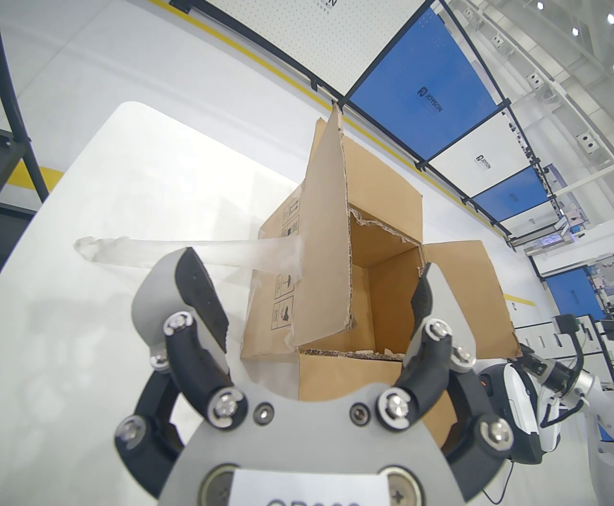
Q: Give the depth of pixel (259, 380) relative to the camera.
1. 0.6 ft
2. 0.3 ft
3. 1.1 ft
A: 3
Q: the depth at pixel (344, 88)?
1. 7.0 ft
2. 4.5 ft
A: 1
Q: Let me know whether pixel (255, 114) is farther from the camera than 2 ft.
1. Yes
2. No
A: 1
Q: How far would I have to move to get from pixel (554, 244) to pixel (259, 380) in a straight line?
1. 4.8 ft
2. 13.9 ft
3. 23.7 ft
4. 8.2 ft
A: 3
Q: Pixel (304, 277) closer than pixel (554, 244)?
1. Yes
2. No
A: 1
Q: How far is pixel (497, 213) from me, looking through this camera?
1. 13.3 ft
2. 6.1 ft
A: 1
